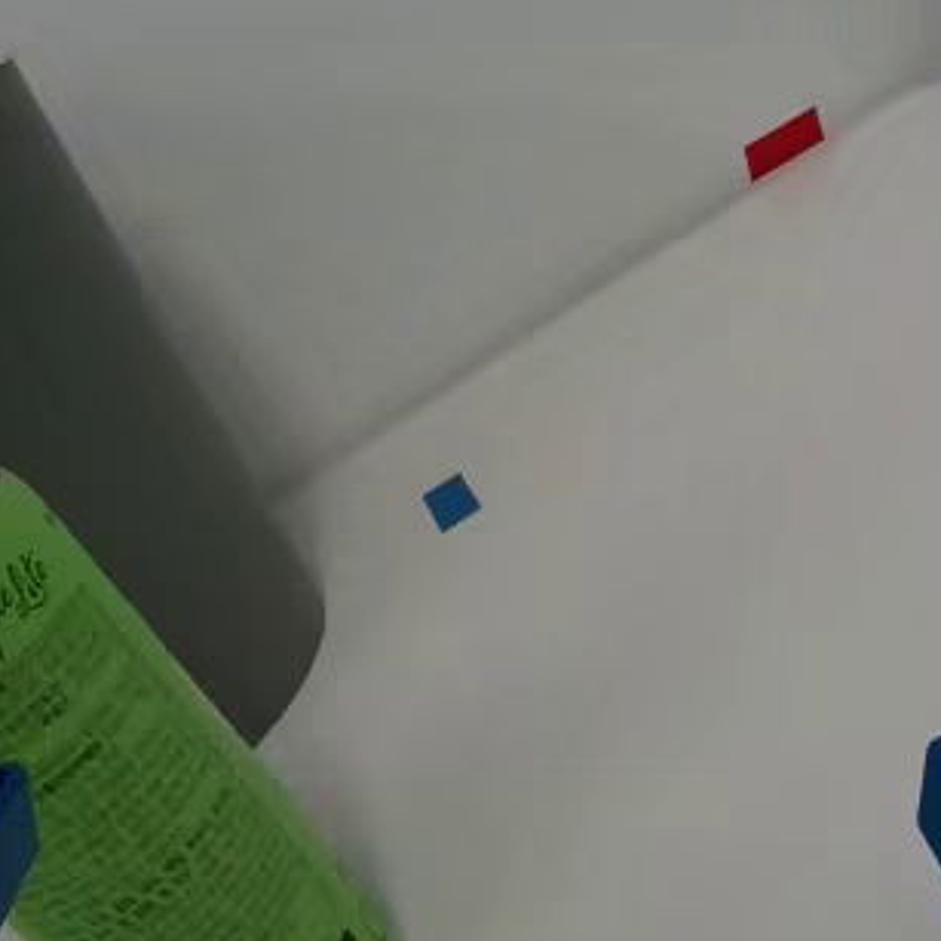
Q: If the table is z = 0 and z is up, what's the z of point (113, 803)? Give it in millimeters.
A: About 101 mm.
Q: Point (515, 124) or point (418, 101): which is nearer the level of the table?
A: Point (515, 124).
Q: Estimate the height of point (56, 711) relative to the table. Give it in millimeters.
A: About 125 mm.
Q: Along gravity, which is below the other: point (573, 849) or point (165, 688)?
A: Point (573, 849).
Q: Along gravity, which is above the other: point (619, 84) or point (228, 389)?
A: Point (619, 84).
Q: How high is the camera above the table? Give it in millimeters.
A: About 231 mm.
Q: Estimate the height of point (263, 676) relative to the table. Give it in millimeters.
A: About 17 mm.
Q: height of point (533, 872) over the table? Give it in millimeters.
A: About 0 mm.
